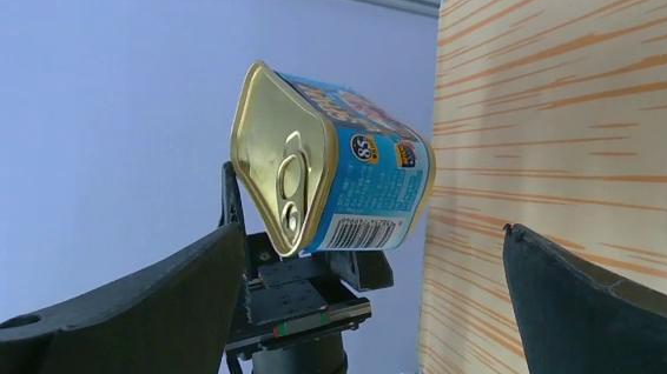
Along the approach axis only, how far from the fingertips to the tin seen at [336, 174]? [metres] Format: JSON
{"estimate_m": 0.020}
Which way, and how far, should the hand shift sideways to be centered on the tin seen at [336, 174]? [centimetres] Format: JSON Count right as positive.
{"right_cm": -1.2}
